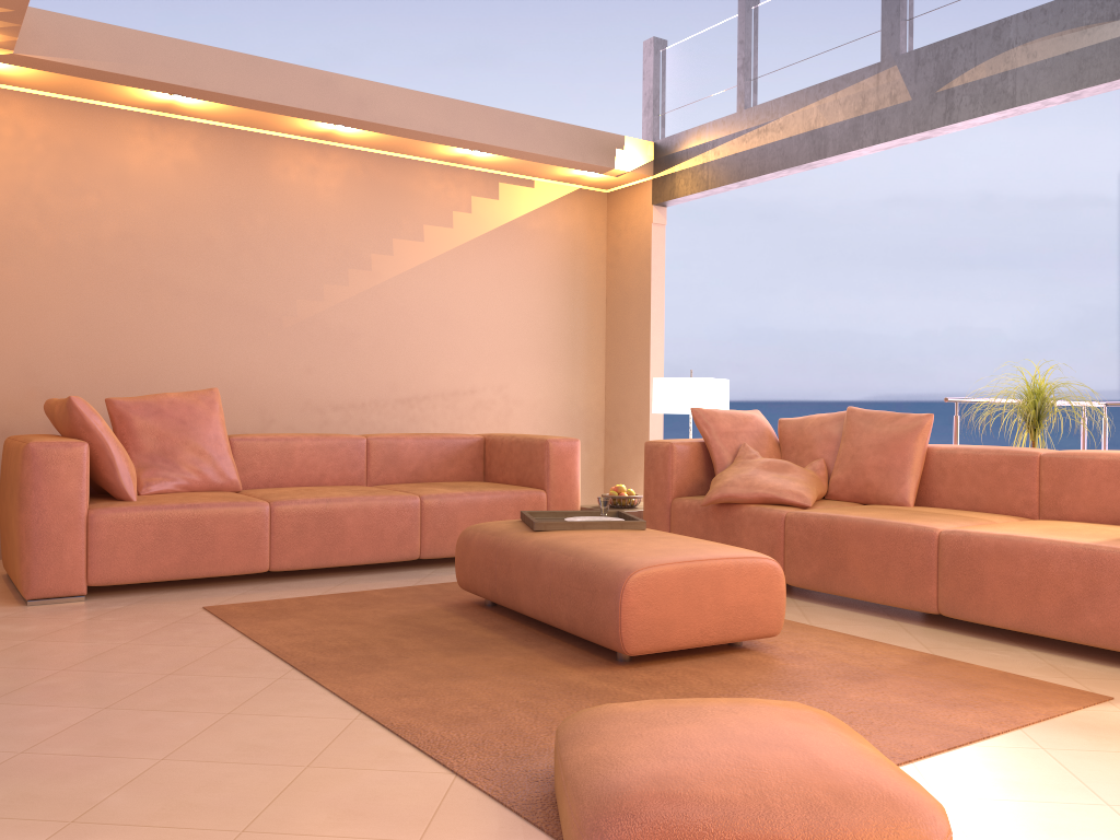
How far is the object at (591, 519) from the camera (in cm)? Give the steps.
Edges: (564, 518), (625, 520)
Actual size ≈ 24.2 cm
Size in pixels = sqrt((625 - 564)^2 + (520 - 518)^2) = 61 px
Focal length ≈ 970 px
Distance = focal length * actual size / size in pixels = 970 * 24.2 / 61 = 384.8 cm
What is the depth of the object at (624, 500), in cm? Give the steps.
Edges: (600, 497), (643, 500)
Actual size ≈ 24.1 cm
Size in pixels = sqrt((643 - 600)^2 + (500 - 497)^2) = 43 px
Distance = focal length * actual size / size in pixels = 970 * 24.1 / 43 = 543.7 cm
